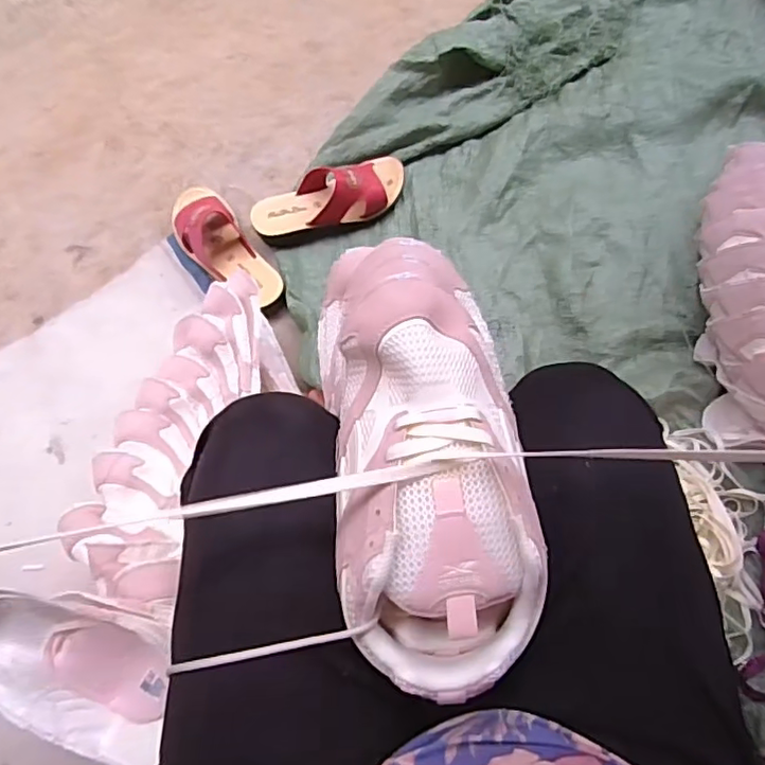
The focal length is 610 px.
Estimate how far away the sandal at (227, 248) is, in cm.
86.3
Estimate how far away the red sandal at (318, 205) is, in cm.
89.1
